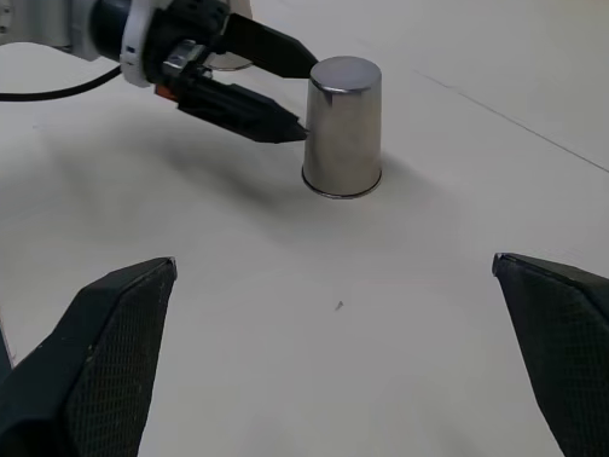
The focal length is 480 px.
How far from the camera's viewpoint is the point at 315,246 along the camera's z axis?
0.298 meters

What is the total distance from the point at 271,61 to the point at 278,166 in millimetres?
75

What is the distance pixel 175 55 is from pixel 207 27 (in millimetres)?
26

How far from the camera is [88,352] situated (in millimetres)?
62

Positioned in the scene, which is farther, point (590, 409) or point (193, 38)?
point (193, 38)

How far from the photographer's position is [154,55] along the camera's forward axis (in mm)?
265

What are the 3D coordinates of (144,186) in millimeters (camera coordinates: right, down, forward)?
(-116, -30, 343)

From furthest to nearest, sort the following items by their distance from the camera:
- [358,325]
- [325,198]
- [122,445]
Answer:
[325,198] → [358,325] → [122,445]

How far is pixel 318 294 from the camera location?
272 millimetres

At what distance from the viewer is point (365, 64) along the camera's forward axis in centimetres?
29.6

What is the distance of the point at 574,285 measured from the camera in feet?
0.255

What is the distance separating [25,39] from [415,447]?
1.013 ft

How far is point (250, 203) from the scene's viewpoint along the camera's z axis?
0.327m

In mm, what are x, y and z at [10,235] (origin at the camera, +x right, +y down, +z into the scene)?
(-201, 5, 317)

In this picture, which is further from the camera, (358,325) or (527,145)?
(527,145)

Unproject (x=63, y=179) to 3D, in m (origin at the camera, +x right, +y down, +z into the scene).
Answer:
(-0.183, -0.037, 0.354)

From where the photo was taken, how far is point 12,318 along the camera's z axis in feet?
0.895

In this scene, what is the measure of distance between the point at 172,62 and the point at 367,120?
0.120 m

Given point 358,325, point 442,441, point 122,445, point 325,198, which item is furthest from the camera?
point 325,198

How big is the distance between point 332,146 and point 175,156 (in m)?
0.132

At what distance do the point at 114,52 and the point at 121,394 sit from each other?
265 mm

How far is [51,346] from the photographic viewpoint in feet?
0.208
